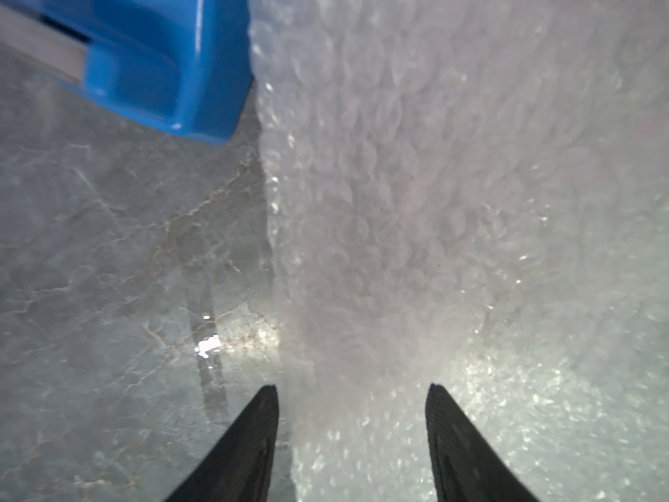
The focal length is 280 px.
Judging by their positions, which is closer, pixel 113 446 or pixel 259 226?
pixel 259 226

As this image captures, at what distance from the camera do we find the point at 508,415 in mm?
124

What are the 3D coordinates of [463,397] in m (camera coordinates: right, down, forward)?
(0.058, 0.061, 0.124)

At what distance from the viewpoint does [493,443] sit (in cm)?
13.0

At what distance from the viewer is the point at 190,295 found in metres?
0.128

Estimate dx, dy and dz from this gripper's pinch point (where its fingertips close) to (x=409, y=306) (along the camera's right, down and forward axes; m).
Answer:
(0.026, -0.027, 0.019)

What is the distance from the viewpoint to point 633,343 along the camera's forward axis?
4.18 inches

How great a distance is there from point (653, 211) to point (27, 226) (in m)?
0.244

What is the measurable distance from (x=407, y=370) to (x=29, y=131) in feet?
0.580

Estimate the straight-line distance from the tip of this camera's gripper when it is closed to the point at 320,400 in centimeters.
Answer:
4.5

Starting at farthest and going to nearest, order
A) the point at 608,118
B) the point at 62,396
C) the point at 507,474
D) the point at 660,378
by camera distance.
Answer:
the point at 62,396 > the point at 660,378 > the point at 608,118 > the point at 507,474

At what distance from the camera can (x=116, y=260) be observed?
127mm

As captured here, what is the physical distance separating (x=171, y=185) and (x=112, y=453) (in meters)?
0.145

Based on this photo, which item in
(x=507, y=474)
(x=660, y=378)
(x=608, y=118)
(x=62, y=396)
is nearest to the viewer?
(x=507, y=474)

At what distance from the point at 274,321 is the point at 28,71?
0.126 m

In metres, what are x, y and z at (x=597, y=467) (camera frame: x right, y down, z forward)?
(0.121, 0.092, 0.124)

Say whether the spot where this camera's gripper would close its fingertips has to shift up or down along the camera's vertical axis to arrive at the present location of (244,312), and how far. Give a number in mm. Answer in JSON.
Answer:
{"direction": "up", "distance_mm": 23}

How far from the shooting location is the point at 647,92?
3.25 inches

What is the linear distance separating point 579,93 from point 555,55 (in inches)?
0.55

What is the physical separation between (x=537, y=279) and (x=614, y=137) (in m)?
0.051

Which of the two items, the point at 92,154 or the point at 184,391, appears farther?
the point at 184,391

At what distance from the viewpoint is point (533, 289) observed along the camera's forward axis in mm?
107

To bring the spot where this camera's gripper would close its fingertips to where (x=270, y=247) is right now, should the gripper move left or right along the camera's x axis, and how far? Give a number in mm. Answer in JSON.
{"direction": "left", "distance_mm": 32}

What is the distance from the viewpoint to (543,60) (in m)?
0.083

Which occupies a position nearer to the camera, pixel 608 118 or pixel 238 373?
pixel 608 118

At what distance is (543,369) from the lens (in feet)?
0.380

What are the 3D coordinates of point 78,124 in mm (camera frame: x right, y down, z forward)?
(-97, -45, 112)
